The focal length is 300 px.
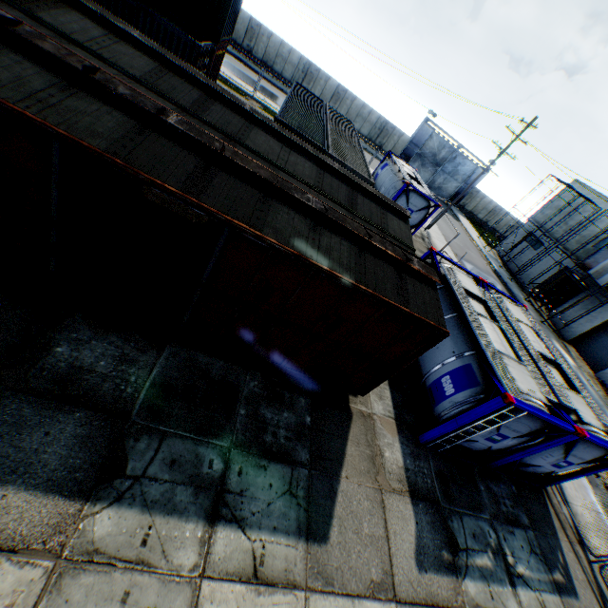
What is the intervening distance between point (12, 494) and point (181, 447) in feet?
7.57

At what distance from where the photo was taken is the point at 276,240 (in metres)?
5.36

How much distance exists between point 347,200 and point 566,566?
41.2 feet

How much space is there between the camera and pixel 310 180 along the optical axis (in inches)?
324

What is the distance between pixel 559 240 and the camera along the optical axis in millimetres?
31078

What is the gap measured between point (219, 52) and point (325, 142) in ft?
29.3

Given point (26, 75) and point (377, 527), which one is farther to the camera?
point (377, 527)

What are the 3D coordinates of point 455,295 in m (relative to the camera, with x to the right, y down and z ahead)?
(5.40, -0.29, 10.83)

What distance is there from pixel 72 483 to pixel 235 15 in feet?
70.6

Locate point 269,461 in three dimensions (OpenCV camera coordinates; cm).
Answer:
(-73, 332, 642)

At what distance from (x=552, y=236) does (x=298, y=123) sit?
3163cm

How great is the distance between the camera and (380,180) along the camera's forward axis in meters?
23.1

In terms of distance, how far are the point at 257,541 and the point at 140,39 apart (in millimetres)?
11215

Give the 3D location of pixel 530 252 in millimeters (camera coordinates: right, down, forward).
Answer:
(25015, -5716, 33562)

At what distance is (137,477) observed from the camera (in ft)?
16.7

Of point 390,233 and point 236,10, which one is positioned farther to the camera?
point 236,10

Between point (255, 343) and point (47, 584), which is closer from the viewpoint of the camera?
point (47, 584)

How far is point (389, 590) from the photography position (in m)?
6.02

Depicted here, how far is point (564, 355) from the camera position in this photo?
23.6m

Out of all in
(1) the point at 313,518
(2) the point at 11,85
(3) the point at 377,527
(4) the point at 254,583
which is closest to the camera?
(2) the point at 11,85

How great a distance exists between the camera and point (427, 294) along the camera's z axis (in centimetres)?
709

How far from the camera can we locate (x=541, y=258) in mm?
32156

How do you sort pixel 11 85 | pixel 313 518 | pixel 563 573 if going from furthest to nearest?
pixel 563 573 → pixel 313 518 → pixel 11 85
